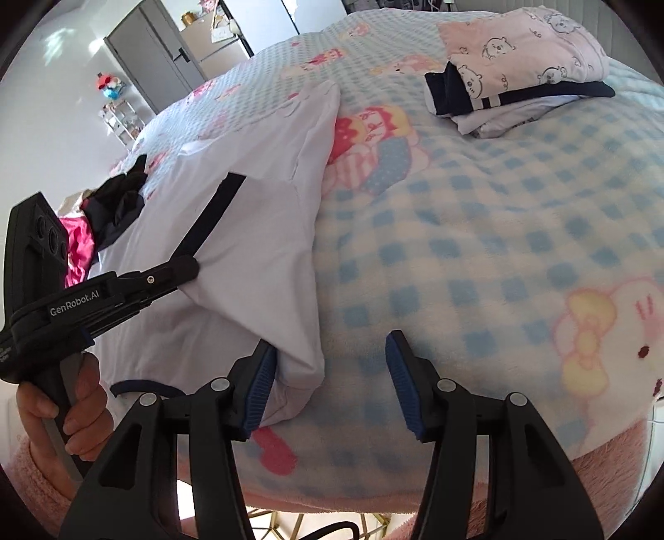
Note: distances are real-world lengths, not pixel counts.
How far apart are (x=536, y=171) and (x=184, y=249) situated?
0.894 feet

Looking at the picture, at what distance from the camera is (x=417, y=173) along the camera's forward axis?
18.0cm

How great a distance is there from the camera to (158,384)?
169 millimetres

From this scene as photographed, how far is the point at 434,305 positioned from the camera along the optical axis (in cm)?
11.6

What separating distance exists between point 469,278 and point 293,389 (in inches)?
4.14

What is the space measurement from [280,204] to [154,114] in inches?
133.43

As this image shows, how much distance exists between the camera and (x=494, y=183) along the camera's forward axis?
146 millimetres

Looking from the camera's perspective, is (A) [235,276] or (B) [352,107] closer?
(A) [235,276]

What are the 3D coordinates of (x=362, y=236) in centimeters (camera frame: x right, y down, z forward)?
(2.1, -2.1, 16.0)

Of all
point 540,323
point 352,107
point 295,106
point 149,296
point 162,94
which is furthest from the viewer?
point 162,94

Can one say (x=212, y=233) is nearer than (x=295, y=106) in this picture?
Yes

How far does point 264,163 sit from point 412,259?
0.762 feet

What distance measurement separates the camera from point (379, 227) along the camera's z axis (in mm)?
156

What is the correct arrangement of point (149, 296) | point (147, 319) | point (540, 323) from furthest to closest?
point (147, 319), point (149, 296), point (540, 323)

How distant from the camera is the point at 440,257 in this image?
0.412 ft

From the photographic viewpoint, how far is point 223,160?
0.356 m

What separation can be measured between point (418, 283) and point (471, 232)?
0.044m

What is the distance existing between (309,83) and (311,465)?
642 millimetres

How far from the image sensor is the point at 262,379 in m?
0.089

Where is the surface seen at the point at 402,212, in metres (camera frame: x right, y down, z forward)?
(0.046, -0.037, 0.153)

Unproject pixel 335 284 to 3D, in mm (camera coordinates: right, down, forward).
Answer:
(3, 8, 151)

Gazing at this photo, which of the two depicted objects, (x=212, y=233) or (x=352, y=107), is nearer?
(x=212, y=233)

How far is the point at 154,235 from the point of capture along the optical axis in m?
0.276
